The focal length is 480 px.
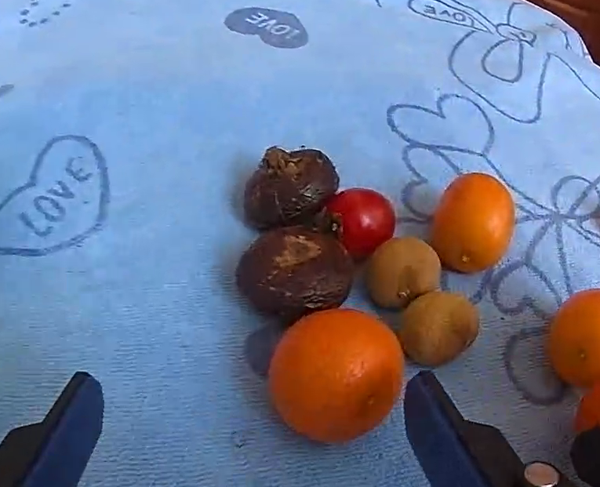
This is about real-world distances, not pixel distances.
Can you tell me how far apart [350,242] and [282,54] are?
19.0cm

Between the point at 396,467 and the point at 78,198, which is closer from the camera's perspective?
the point at 396,467

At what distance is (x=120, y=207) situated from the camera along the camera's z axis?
0.658 ft

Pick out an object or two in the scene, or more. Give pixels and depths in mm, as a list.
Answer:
- big orange (338, 374): 124 mm
- blue towel (177, 118): 249 mm

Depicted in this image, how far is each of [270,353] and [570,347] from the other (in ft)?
0.352

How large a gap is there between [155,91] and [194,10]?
0.144 metres

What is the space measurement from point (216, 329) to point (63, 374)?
0.055m

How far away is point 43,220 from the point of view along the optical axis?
18.8 cm

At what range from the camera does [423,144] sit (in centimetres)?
25.9

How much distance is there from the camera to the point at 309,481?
131 millimetres

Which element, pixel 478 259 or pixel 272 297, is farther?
pixel 478 259

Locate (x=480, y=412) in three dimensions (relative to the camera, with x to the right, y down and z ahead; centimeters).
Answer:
(6.4, 5.8, 15.2)

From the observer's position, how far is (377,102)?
28.3 centimetres

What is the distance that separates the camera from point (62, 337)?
15.2cm

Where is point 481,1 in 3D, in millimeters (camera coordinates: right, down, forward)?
(204, -262, 455)

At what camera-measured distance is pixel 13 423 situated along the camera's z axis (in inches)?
4.97

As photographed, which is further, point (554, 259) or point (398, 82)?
point (398, 82)

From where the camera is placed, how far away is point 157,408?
0.461ft
